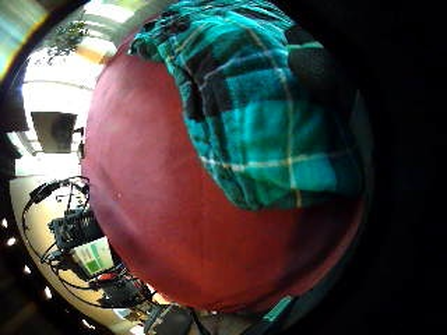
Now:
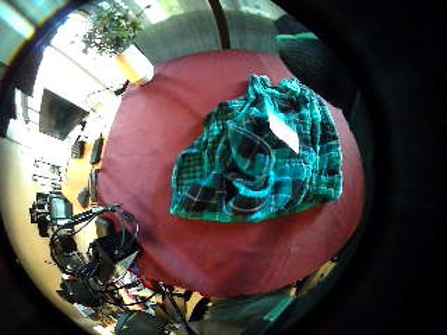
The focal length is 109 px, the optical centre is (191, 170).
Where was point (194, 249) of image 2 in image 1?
[182, 173]
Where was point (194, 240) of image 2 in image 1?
[179, 158]
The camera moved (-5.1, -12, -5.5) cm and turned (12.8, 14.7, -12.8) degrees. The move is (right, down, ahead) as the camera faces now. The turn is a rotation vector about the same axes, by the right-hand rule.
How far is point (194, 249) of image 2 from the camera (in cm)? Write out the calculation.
Same point in image 1: (182, 173)
Lens distortion: too large to triangulate
Depth by eye ≈ 17.1 cm
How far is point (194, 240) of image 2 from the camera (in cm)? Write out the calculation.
Same point in image 1: (179, 158)
Lens distortion: too large to triangulate
Depth by eye ≈ 17.4 cm
